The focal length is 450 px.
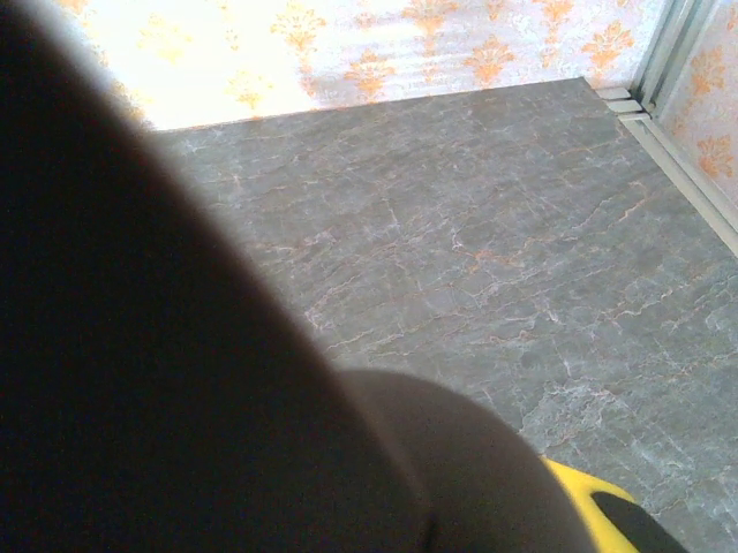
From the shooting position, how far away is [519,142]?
0.484 meters

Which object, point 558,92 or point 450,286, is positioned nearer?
point 450,286

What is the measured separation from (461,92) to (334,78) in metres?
0.156

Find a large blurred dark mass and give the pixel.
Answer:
[174,345]

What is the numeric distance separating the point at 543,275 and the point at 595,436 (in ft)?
0.432

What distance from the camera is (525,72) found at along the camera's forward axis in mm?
544

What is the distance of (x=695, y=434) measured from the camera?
285 millimetres

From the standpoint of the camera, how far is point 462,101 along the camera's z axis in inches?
21.26

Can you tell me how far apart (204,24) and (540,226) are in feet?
1.305

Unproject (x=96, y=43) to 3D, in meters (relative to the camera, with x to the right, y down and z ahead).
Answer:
(-0.292, -0.242, 0.470)

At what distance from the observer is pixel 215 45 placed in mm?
484

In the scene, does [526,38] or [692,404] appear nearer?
[692,404]

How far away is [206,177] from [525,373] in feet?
1.220

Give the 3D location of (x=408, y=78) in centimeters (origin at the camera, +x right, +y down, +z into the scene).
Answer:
(4.2, -23.1, 53.6)

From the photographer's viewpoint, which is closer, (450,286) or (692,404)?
(692,404)

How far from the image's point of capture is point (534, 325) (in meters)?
0.342

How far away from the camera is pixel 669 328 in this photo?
33.2 cm

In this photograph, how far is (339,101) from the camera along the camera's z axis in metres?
0.548
